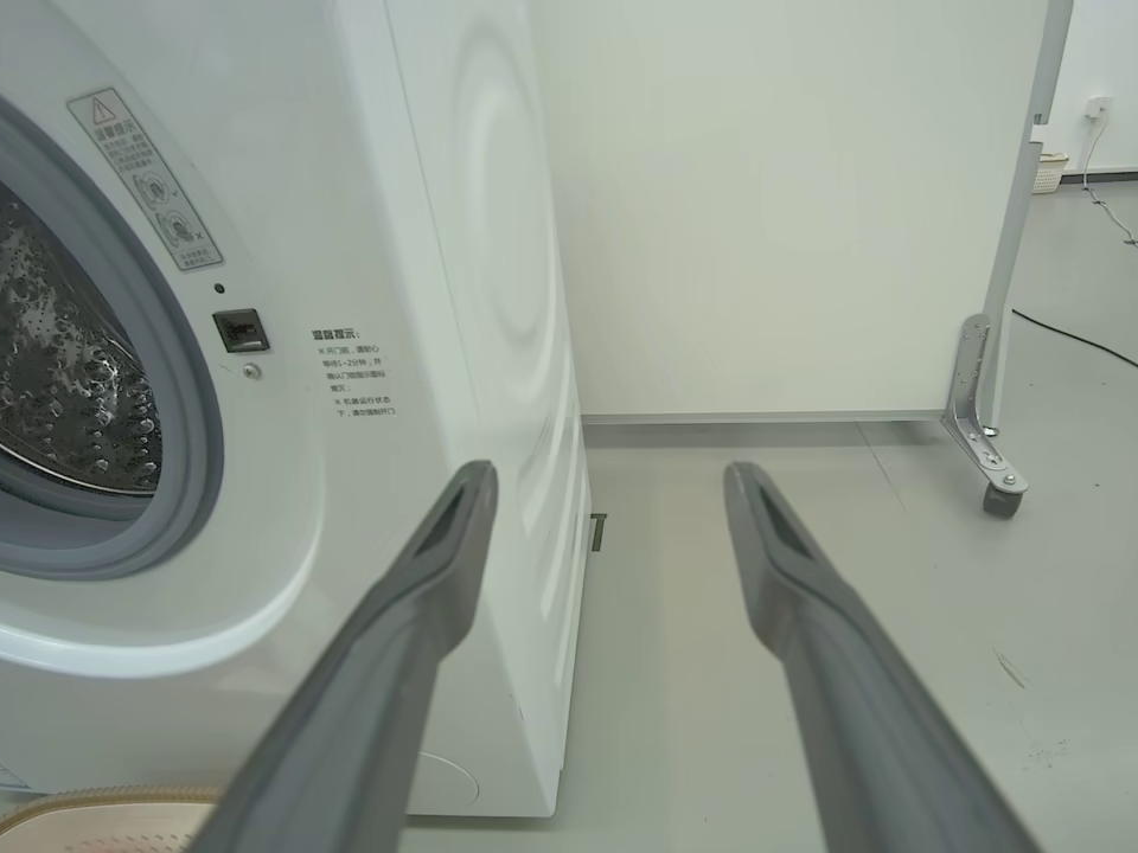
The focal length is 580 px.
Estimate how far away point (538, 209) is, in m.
0.53
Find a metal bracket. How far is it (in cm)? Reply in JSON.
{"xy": [964, 428], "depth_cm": 90.1}
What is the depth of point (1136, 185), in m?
2.34
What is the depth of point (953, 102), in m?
0.71
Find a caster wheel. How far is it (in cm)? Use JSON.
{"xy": [1001, 501], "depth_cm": 79.9}
